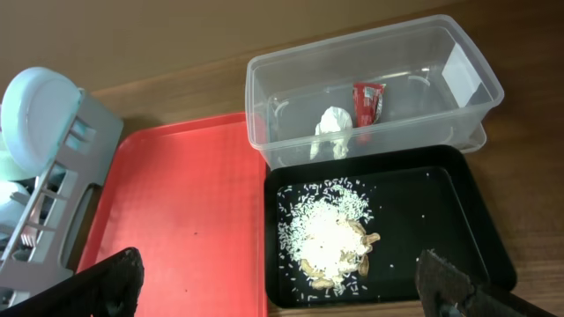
Would you say the white tissue is left or right of the gripper? Answer in JSON. Answer: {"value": "right"}
In gripper-forward terms, how far away is the white tissue from the tips (metres)? Answer in JSON. Answer: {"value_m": 0.343}
